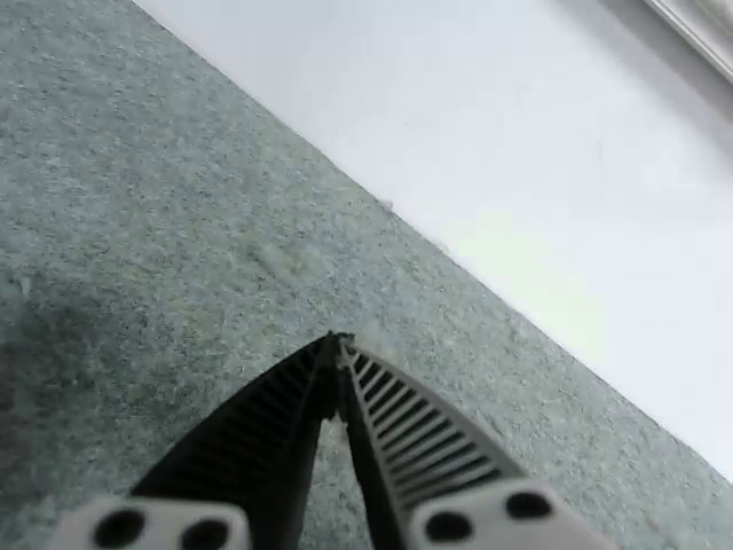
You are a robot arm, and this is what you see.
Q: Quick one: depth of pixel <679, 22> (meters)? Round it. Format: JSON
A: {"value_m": 0.35}
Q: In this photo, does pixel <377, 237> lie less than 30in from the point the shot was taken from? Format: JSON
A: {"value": true}
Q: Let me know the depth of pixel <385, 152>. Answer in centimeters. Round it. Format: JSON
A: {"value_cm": 46}
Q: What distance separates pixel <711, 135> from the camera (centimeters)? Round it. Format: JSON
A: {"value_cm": 40}
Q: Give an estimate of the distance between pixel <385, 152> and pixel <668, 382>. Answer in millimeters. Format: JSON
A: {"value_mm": 350}
